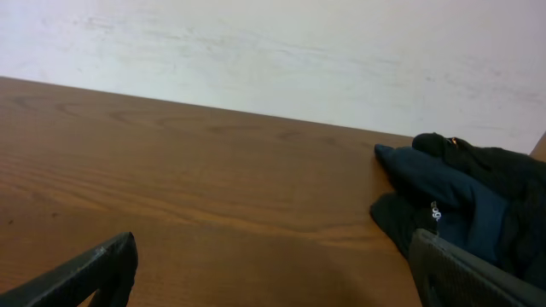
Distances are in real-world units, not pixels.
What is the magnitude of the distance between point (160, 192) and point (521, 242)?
1.430 feet

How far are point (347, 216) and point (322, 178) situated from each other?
3.27 inches

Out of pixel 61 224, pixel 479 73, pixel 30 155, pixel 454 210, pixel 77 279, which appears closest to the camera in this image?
pixel 77 279

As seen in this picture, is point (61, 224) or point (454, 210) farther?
point (454, 210)

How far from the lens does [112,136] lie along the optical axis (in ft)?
1.520

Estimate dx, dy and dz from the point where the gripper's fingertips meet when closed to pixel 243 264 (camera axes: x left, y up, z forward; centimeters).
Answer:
(2.7, -8.0, 18.8)

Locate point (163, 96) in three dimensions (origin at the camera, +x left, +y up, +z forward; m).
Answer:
(0.238, 0.124, 0.615)

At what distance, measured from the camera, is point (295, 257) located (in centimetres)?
29.9

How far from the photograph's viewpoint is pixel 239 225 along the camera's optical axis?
1.080 ft

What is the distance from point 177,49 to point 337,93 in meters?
0.340

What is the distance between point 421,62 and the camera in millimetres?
527

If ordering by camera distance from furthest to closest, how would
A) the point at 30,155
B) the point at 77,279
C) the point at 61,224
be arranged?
the point at 30,155
the point at 61,224
the point at 77,279

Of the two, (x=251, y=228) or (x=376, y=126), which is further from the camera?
(x=376, y=126)

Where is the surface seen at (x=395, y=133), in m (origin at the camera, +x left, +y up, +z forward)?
(-0.272, 0.041, 0.602)

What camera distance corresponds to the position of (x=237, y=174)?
0.416m

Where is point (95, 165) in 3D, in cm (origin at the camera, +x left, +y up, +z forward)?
(24.9, -1.9, 39.2)

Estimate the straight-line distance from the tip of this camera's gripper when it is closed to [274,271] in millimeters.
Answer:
205

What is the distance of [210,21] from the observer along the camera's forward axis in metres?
0.531

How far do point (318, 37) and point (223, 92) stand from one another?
0.732 ft

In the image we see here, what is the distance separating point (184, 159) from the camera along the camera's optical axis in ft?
1.425

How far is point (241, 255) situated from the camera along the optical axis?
0.292 metres

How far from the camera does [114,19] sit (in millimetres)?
548

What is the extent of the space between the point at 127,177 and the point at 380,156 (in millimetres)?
413

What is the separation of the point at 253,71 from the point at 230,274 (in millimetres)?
411

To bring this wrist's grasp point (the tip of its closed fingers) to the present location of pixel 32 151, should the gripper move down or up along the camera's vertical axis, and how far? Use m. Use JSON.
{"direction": "up", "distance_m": 0.036}

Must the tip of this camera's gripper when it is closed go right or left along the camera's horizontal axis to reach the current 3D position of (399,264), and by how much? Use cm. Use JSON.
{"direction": "right", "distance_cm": 14.5}

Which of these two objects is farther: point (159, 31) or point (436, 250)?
point (159, 31)
